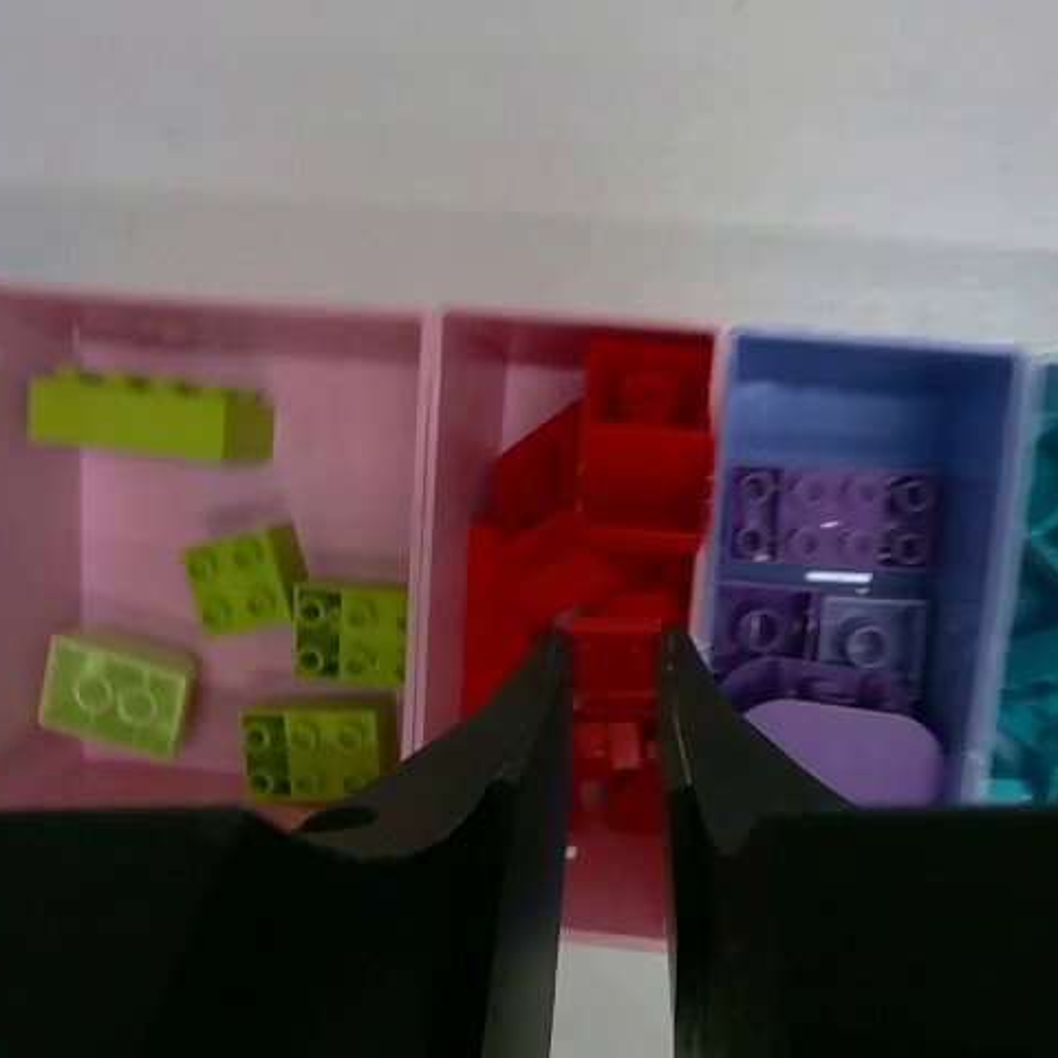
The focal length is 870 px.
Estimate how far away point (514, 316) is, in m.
0.220
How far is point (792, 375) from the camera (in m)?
0.264
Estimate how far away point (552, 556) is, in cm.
24.2
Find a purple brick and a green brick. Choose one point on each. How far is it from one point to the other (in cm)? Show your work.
Purple brick: pixel (832, 505), depth: about 26.7 cm
Green brick: pixel (117, 688), depth: about 28.7 cm
Difference in the image plane: about 24.0 cm
Depth difference = 28.7 - 26.7 = 2.0 cm
Total distance = sqrt(difference in the image plane^2 + depth difference^2) = sqrt(24.0^2 + 2.0^2) = 24.1 cm
